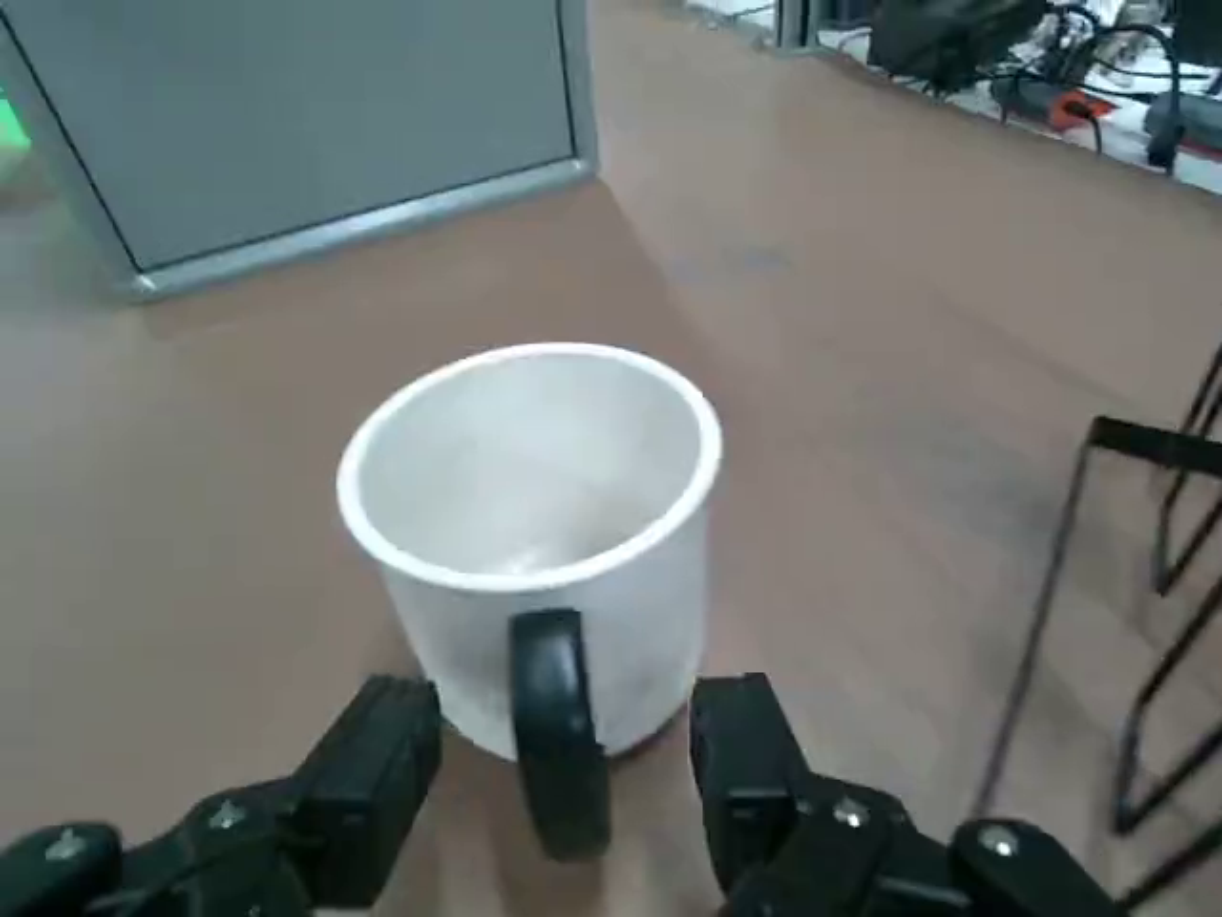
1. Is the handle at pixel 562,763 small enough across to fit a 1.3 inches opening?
yep
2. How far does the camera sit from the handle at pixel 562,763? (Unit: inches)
5.1 inches
